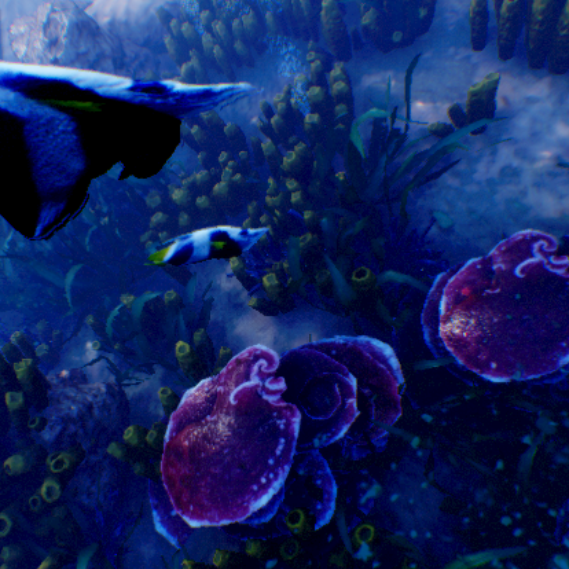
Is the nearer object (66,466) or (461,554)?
(461,554)

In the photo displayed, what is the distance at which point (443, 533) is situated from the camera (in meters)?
2.72

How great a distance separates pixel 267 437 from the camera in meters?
2.45

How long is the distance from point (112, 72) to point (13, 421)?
475 centimetres

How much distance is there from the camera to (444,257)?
4034 millimetres

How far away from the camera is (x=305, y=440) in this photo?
269 centimetres

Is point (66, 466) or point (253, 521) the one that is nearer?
point (253, 521)

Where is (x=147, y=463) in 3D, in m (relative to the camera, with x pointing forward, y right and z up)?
(3.22, -1.08, -1.42)

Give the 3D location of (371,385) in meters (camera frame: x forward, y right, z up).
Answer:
(3.03, 0.58, -0.70)

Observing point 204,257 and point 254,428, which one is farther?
point 254,428

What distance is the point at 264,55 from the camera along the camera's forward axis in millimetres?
6196

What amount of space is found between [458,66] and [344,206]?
6.76 feet

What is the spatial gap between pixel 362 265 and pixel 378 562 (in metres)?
2.23

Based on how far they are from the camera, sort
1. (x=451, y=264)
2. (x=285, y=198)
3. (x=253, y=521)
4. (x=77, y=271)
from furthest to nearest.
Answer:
(x=77, y=271), (x=285, y=198), (x=451, y=264), (x=253, y=521)

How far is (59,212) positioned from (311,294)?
337cm

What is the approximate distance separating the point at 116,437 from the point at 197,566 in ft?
5.27

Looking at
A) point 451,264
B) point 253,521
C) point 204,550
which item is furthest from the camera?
point 451,264

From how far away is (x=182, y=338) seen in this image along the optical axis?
12.8 feet

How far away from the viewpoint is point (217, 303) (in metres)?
4.57

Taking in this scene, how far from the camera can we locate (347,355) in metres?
3.13

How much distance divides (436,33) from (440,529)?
16.0 feet

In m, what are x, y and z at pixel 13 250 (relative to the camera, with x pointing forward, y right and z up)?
(5.07, -3.31, 0.40)

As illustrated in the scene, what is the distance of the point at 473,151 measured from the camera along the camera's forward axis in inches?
174
